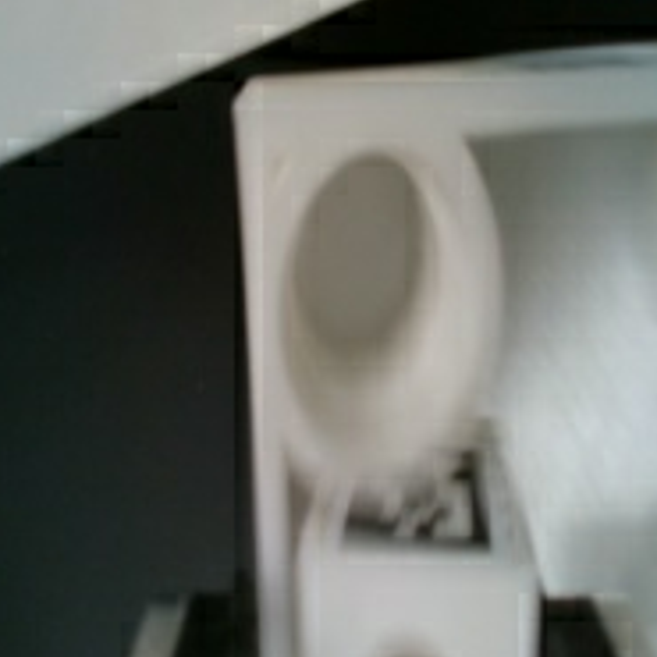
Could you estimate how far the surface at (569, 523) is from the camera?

9.9 centimetres

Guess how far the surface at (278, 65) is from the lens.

10.6 centimetres

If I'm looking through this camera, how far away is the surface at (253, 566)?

12.3 centimetres

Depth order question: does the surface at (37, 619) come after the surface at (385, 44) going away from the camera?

Yes

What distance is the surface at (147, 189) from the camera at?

11.1 centimetres

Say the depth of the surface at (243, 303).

11.4 centimetres

